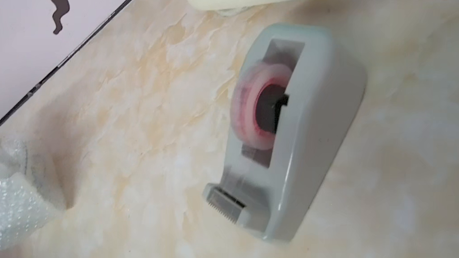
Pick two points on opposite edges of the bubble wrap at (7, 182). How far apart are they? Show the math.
Actual span ≈ 11.1 cm
Edges: (0, 145), (19, 241)
Span in the image = √((19 - 0)² + (241 - 145)²) = 98 px
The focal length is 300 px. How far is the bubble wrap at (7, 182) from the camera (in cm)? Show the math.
Depth = focal length × actual span / span in the image = 300 × 11.1 / 98 = 34.0 cm
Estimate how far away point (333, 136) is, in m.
0.176
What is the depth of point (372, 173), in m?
0.169
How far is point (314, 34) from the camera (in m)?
0.157
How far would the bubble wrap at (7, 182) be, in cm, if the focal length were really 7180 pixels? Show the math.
Depth = focal length × actual span / span in the image = 7180 × 11.1 / 98 = 813.2 cm
